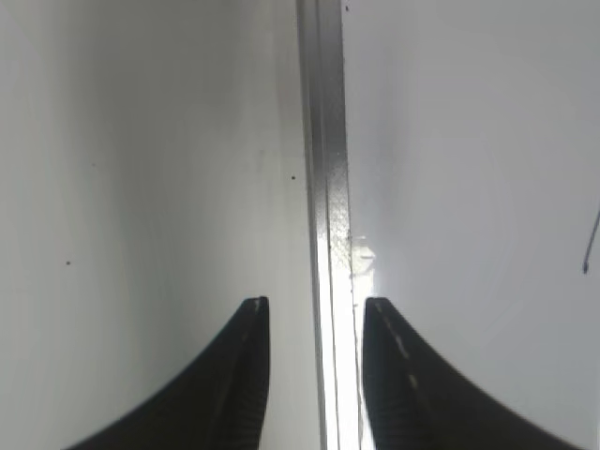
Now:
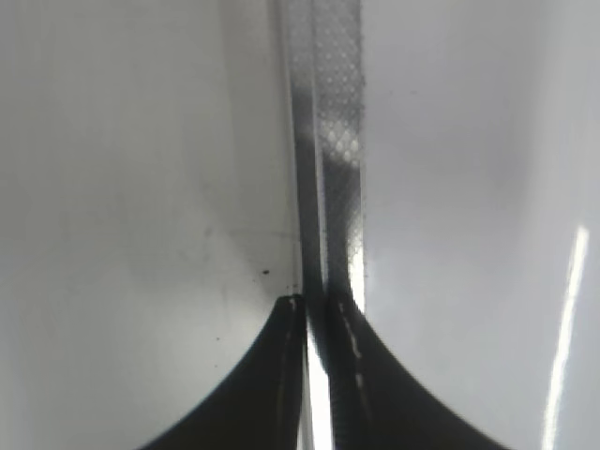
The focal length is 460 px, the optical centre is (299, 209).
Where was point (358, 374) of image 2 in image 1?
on the gripper
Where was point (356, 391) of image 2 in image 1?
on the gripper
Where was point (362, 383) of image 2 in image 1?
on the gripper
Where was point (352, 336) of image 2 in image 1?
on the gripper
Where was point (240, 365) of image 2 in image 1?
on the gripper
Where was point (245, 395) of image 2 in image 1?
on the gripper
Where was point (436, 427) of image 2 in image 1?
on the gripper
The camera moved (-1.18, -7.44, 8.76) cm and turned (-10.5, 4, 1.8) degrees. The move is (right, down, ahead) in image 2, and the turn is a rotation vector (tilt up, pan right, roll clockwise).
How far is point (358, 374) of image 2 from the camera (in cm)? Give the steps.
In image 1: it moves with the camera, so can't triangulate
Depth: about 8.1 cm
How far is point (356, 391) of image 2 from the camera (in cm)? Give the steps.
In image 1: it moves with the camera, so can't triangulate
Depth: about 7.6 cm
